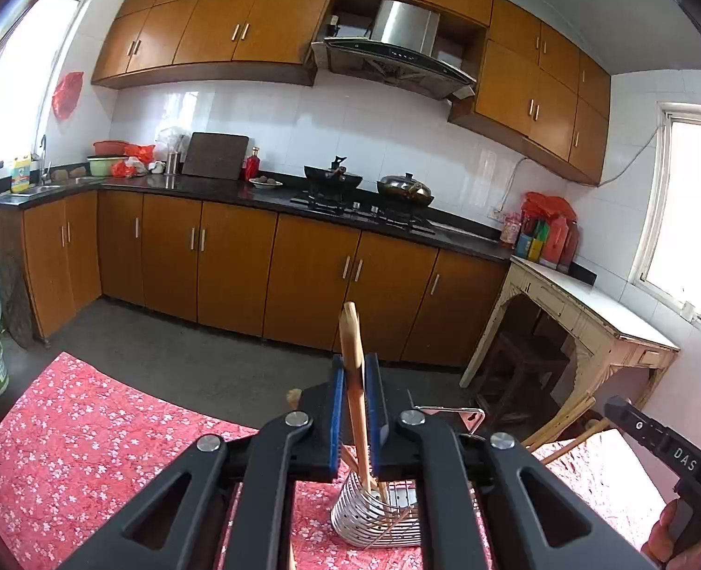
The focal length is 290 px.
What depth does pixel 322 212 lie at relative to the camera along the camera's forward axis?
1234mm

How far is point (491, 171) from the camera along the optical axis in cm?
167.4

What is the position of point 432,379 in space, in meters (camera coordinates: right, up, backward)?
(0.462, -0.536, -1.525)

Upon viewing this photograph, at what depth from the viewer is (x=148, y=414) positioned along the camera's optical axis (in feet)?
0.94

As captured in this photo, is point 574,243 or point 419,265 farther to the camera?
point 574,243

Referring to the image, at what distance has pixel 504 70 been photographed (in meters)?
1.10

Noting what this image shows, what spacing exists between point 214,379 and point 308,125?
1.50 meters

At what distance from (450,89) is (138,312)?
2.22 m

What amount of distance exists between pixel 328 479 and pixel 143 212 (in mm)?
1566

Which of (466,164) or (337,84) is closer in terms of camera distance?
(337,84)

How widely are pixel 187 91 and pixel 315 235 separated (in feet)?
4.83

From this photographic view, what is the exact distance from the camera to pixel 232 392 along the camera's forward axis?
1.13 m

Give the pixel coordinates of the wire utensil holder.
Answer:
(380, 514)

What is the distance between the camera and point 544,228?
1600 mm

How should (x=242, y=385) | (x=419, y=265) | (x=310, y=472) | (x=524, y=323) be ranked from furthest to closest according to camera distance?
(x=524, y=323)
(x=419, y=265)
(x=242, y=385)
(x=310, y=472)

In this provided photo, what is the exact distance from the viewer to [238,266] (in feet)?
4.22

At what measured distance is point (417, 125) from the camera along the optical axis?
1.57 meters

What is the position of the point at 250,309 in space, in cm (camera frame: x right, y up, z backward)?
(-50.4, -12.0, -138.3)

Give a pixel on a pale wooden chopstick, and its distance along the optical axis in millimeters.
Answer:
[352,360], 107 millimeters
